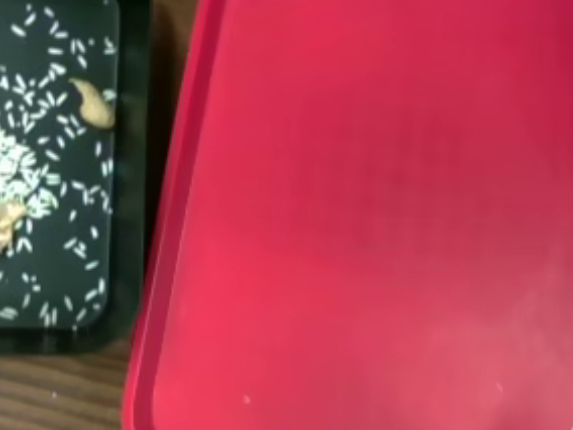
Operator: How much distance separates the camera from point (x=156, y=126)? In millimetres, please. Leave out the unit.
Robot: 313
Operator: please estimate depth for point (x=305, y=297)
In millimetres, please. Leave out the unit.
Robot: 325
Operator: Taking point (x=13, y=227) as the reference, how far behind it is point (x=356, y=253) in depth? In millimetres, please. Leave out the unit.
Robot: 58
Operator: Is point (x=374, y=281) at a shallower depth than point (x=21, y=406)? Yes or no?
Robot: No.
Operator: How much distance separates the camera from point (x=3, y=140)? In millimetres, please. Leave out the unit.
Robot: 285
